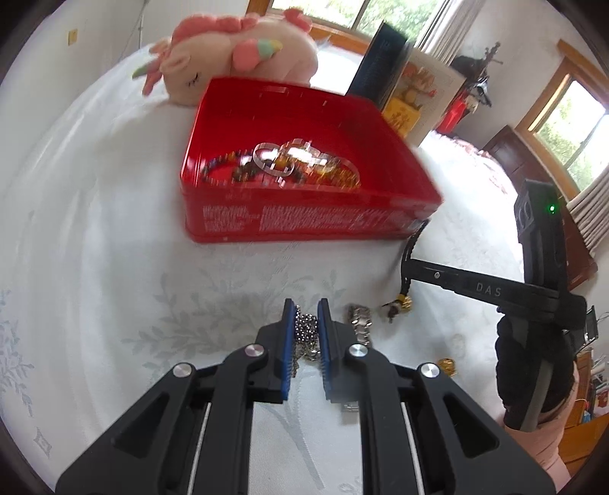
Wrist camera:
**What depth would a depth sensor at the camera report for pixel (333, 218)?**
About 19.6cm

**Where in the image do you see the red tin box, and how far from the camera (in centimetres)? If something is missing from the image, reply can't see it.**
(304, 213), 18.2cm

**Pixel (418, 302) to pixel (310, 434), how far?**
About 16.6cm

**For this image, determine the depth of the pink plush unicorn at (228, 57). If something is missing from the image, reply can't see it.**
About 23.3cm

